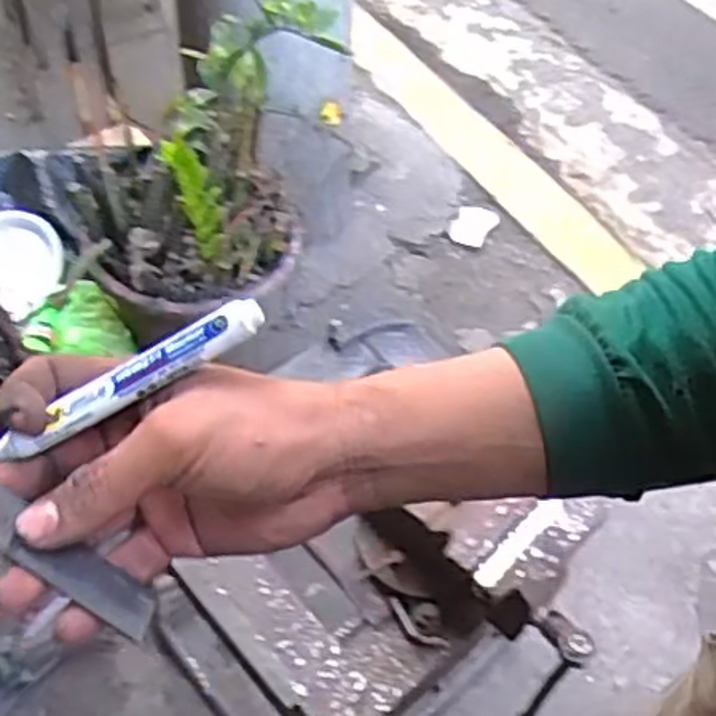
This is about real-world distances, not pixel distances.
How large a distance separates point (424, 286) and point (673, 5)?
1.181 metres

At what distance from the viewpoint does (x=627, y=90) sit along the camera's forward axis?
2.404 m

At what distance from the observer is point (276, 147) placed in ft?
5.390

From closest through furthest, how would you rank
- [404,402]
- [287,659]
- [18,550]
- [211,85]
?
[18,550], [404,402], [287,659], [211,85]

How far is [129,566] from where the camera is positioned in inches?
14.62

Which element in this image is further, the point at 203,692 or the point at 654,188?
the point at 654,188

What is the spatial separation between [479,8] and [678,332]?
2.446m

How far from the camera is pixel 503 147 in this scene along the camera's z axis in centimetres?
227.5

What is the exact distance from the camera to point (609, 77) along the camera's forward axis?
2.437m

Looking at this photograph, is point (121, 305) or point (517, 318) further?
point (517, 318)

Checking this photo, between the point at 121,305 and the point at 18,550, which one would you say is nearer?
the point at 18,550

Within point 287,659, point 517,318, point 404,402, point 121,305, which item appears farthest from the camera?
point 517,318

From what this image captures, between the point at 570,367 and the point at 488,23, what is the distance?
7.914ft

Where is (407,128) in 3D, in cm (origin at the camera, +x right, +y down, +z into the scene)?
(12.1, -56.5, 223.5)

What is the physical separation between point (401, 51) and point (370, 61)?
5.15 inches

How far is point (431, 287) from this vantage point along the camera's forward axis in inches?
77.55

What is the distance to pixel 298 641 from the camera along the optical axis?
966 mm

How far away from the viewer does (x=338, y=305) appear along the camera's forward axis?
1901mm

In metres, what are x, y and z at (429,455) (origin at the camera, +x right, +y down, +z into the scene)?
(0.029, 0.040, 0.377)

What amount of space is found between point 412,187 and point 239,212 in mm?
716

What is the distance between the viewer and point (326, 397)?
36.6 centimetres

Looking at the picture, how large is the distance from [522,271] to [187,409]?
171.1cm

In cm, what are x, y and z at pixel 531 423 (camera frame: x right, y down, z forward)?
(7.2, 2.7, 38.1)
